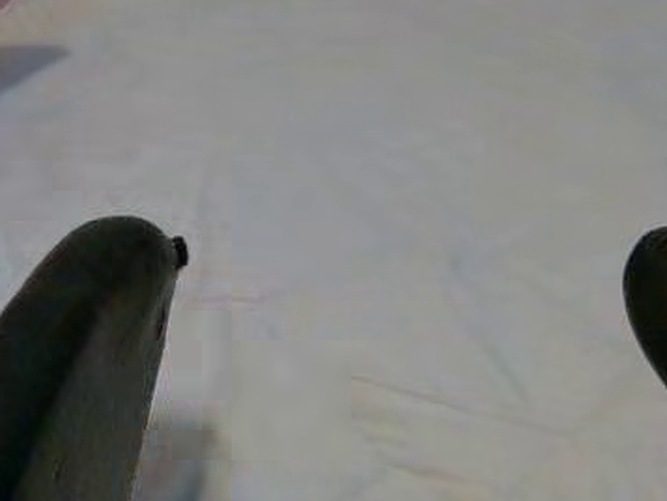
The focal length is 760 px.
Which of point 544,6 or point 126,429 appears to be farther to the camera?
point 544,6

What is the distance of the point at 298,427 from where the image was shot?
28.0cm

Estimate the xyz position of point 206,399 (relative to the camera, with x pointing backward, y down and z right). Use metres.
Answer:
(-0.289, 0.055, -0.047)

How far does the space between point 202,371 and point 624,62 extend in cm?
38.5

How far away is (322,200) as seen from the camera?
389mm

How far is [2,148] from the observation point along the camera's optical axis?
0.43 m

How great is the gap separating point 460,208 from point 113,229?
1.005 feet

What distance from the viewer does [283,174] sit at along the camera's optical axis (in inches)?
16.05

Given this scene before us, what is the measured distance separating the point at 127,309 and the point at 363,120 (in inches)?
15.06

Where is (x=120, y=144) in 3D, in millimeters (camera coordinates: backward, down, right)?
(-431, -60, -121)

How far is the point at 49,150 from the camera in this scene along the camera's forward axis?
1.399ft

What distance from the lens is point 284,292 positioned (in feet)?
1.09

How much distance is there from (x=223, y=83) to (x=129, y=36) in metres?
0.11

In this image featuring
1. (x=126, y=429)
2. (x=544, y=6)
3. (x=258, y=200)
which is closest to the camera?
(x=126, y=429)

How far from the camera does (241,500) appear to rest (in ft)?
0.85

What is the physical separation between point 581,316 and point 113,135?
27.7 cm

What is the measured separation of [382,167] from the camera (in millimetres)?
415

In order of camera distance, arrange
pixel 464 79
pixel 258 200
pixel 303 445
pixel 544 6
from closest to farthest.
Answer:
pixel 303 445, pixel 258 200, pixel 464 79, pixel 544 6

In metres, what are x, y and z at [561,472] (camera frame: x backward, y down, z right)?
(-0.265, 0.075, 0.078)

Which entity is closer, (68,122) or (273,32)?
(68,122)

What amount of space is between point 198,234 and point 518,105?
0.740 feet

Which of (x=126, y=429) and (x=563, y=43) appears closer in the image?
(x=126, y=429)

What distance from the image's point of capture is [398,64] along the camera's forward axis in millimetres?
515
